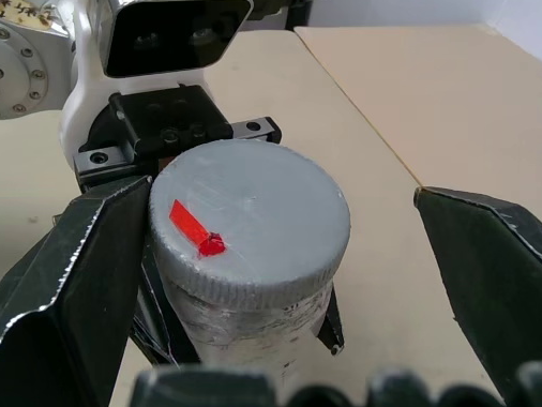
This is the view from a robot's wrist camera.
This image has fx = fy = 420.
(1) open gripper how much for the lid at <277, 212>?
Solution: 1.7 in
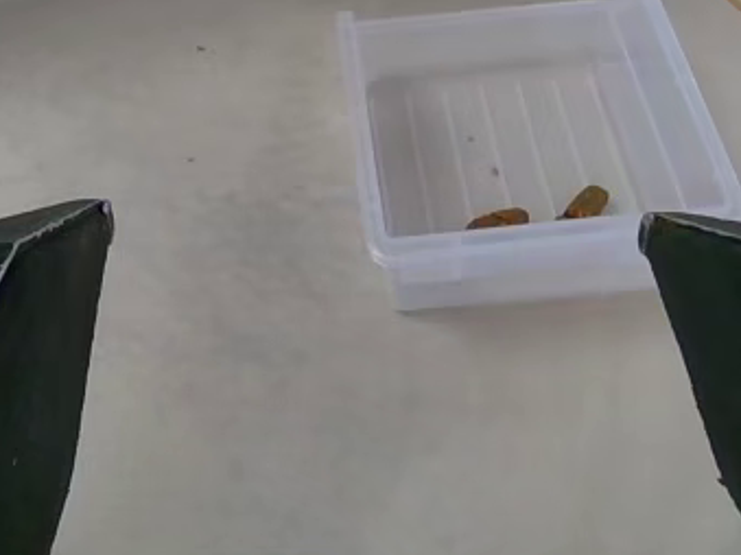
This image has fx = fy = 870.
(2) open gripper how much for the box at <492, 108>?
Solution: 4.2 in
